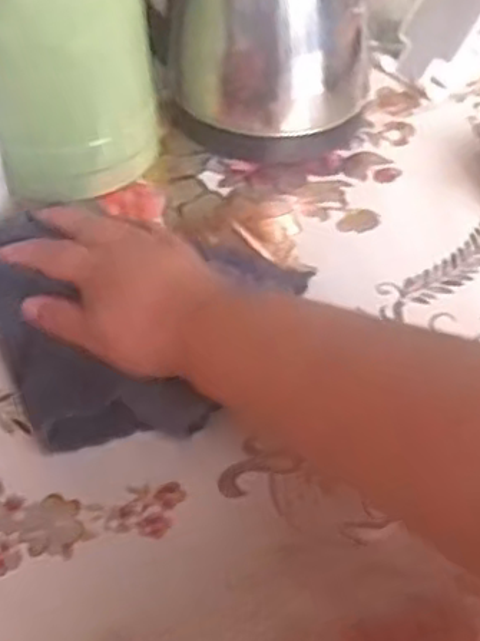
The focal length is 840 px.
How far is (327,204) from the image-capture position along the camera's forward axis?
2.004ft

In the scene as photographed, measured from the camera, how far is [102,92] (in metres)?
0.59

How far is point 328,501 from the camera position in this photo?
43.7 cm

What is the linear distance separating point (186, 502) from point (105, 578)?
56 millimetres

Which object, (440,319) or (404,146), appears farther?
(404,146)

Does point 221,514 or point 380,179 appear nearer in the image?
point 221,514

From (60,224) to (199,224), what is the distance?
9.7cm

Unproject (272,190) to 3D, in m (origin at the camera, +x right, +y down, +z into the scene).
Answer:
(0.025, -0.095, 0.620)

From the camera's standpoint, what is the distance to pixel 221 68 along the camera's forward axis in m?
0.62

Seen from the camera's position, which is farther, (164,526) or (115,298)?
(115,298)

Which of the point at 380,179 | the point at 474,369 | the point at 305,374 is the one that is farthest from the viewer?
the point at 380,179

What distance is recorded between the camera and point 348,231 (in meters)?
0.59

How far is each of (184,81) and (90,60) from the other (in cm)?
8.1

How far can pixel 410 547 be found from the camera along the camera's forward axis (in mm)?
409

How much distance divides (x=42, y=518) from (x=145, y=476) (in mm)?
55

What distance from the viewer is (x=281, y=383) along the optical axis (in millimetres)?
421

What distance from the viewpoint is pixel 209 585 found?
0.41 meters

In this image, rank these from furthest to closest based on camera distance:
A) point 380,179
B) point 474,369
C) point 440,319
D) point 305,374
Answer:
1. point 380,179
2. point 440,319
3. point 305,374
4. point 474,369

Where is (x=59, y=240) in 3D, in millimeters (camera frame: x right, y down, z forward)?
(-107, -47, 521)

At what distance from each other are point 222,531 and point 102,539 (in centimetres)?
6.0

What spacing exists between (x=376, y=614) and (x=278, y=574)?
0.05 meters

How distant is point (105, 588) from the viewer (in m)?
0.41

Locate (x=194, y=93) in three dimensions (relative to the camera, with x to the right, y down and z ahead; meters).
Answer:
(-0.032, -0.166, 0.634)
